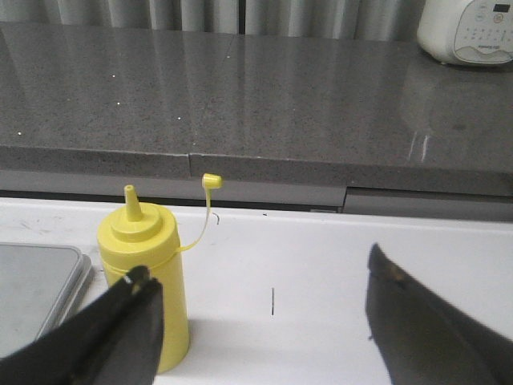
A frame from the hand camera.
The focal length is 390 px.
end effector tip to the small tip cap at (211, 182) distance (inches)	6.2
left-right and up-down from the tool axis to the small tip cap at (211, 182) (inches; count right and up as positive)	(-1.3, -0.9)
